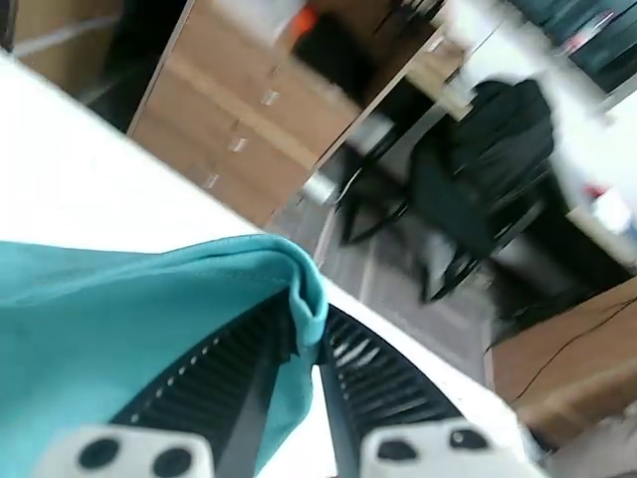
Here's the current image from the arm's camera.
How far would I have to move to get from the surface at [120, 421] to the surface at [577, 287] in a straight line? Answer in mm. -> Estimated: 2393 millimeters.
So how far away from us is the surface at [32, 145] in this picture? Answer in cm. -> Approximately 43.8 centimeters.
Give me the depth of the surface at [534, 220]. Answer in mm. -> Estimated at 1957 millimeters.
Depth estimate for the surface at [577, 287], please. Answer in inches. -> 82.8 inches or so.
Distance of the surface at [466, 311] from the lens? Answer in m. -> It's 2.092 meters away.
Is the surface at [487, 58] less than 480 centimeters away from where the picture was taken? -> Yes.
